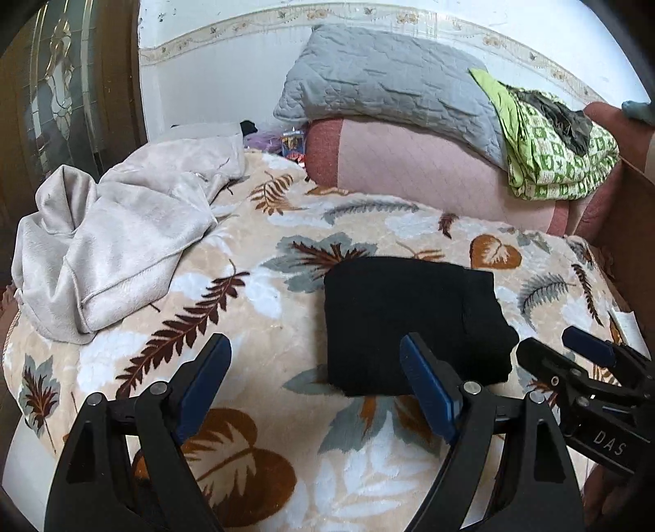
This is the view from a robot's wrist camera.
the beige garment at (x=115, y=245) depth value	9.0 inches
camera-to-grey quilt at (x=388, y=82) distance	17.2 inches
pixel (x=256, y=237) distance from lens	15.3 inches
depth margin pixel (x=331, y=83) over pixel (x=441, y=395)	15.8 inches
